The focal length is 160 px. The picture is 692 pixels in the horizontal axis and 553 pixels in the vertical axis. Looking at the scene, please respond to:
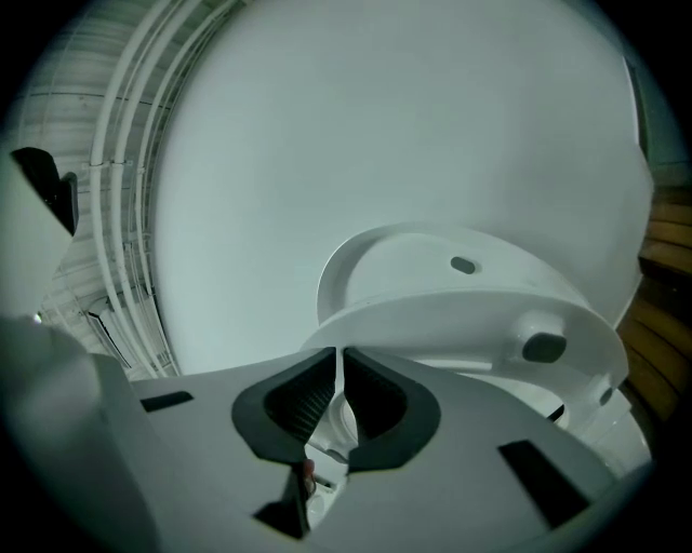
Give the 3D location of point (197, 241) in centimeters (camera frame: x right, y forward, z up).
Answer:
(-58.0, 51.3, 12.4)

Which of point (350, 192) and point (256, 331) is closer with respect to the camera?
point (350, 192)

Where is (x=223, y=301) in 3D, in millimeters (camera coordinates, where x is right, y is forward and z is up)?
(-433, 505, -105)

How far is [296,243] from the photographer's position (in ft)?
1.15

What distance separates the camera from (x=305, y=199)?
326 mm

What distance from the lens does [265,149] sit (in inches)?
13.24

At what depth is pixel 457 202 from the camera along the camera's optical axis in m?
0.24

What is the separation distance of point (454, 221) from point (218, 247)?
0.64 meters

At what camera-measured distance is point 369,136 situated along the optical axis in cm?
26.4

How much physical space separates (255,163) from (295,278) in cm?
32.4

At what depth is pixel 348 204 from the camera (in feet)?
0.98

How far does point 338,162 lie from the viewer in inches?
11.45

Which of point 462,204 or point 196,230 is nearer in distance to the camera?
point 462,204

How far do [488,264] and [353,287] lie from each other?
0.23 metres

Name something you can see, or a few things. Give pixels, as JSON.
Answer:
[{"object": "dark bumper", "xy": [544, 349]}, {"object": "seat", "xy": [477, 314]}]

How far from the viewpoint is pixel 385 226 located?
0.26 metres

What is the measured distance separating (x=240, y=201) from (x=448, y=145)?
1.675 feet
